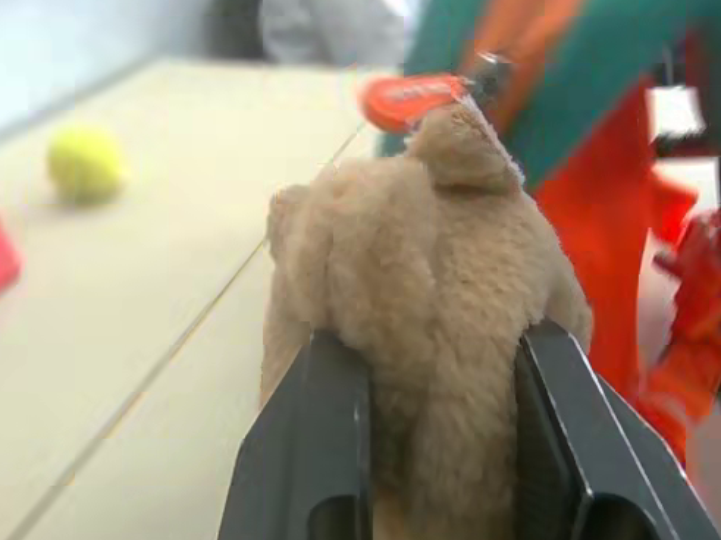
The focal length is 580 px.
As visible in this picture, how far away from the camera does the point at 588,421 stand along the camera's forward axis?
6.3cm

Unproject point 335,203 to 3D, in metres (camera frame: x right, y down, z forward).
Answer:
(-0.004, -0.010, 0.083)

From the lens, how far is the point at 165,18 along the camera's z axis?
2.753 ft

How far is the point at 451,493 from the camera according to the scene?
0.073 m

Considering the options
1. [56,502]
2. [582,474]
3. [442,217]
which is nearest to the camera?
[582,474]

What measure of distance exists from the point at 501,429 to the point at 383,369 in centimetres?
1.7

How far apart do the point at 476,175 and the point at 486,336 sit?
1.00 inches

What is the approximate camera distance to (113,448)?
1.017 ft

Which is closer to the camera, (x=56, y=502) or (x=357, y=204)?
(x=357, y=204)

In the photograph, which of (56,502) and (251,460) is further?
(56,502)

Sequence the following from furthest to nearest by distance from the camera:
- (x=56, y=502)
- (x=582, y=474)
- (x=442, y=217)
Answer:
1. (x=56, y=502)
2. (x=442, y=217)
3. (x=582, y=474)

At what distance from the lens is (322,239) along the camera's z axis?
82mm

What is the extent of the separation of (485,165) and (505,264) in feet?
0.051

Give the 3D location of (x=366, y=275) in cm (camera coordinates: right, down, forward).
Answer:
(0.1, 0.1, 7.7)

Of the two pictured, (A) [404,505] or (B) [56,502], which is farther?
(B) [56,502]

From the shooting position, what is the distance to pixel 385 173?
83mm

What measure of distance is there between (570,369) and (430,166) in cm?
3.6

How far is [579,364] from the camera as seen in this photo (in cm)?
7.1

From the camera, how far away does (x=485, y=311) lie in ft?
0.258

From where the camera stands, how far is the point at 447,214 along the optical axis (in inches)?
3.41

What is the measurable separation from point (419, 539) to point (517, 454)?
1.7 centimetres

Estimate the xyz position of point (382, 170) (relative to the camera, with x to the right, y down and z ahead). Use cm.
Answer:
(0.3, -1.4, 8.3)
